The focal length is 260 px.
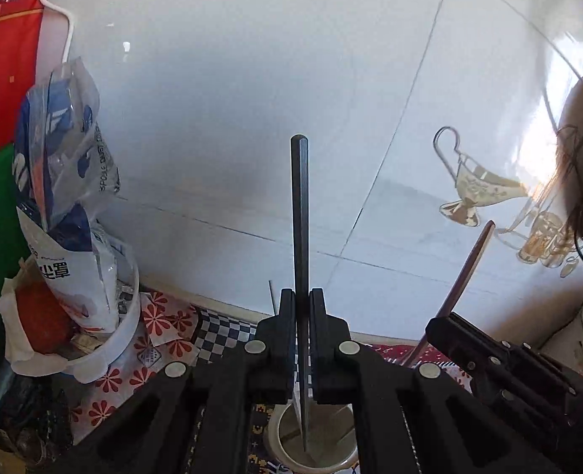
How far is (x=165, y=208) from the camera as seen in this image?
0.249 metres

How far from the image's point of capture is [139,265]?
31.3 cm

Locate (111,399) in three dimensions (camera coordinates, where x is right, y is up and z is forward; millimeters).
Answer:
(-215, -191, 202)

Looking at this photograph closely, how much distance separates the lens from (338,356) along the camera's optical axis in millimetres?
74

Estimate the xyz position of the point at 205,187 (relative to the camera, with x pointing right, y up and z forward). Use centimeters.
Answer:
(-8.1, 4.6, 22.9)

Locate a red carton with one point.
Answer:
[4,66]

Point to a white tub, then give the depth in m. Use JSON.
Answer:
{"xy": [122, 339], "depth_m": 0.218}

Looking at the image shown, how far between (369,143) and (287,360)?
169mm

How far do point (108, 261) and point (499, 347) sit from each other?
27.9 cm

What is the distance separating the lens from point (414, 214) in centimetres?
21.8

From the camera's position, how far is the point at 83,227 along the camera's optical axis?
0.421 ft

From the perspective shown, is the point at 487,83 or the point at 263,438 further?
the point at 263,438

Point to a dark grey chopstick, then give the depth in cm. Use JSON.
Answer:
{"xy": [300, 213], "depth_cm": 10.5}

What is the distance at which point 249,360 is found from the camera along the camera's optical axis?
0.072 meters

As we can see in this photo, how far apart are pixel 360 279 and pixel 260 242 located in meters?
0.116

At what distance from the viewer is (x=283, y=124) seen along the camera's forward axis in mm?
186

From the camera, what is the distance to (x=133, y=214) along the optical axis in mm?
260

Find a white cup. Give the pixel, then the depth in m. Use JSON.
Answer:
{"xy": [280, 453], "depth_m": 0.167}

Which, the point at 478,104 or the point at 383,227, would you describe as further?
the point at 383,227

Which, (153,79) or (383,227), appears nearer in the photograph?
(153,79)

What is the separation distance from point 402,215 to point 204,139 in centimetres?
18.8

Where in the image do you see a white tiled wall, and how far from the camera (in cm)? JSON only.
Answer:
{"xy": [240, 108], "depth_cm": 18.1}
